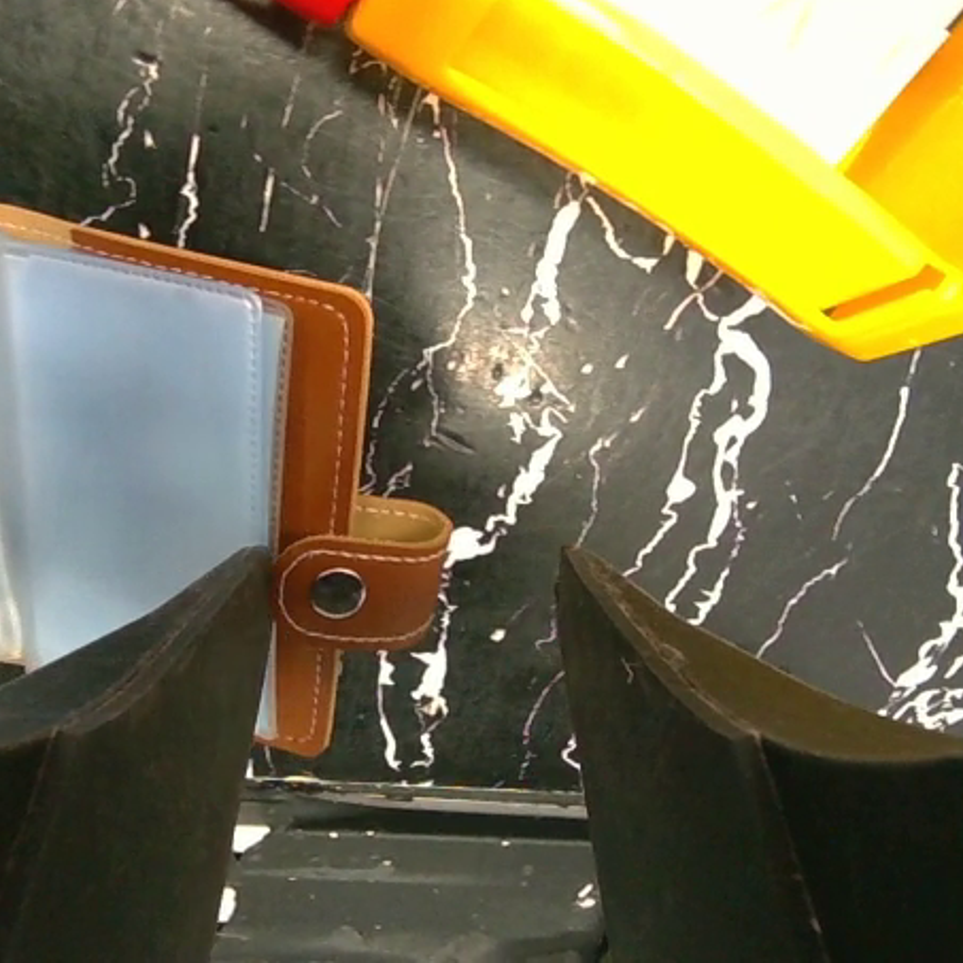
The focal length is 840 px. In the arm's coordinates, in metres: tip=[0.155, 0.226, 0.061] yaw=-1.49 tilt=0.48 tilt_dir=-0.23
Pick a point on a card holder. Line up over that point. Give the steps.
Card holder: at (35, 334)
Where the gripper would land: (413, 572)
Gap right in the image: about -0.065 m
Gap up in the image: about 0.038 m
Image right, in the arm's axes = (cos(yaw), sin(yaw)) = (cos(-1.49), sin(-1.49)) = (0.081, -0.997)
Image up, in the arm's axes = (-sin(yaw), cos(yaw)) = (0.997, 0.081)
Move = gap right * image right + gap up * image up = -0.065 * (0.081, -0.997) + 0.038 * (0.997, 0.081) = (0.033, 0.068) m
New position = tip + move = (0.155, 0.226) + (0.033, 0.068) = (0.188, 0.294) m
Distance to move = sqrt(0.033^2 + 0.068^2) = 0.076 m
Lined up before moving (within 0.02 m)? 0.076 >= 0.02, so no
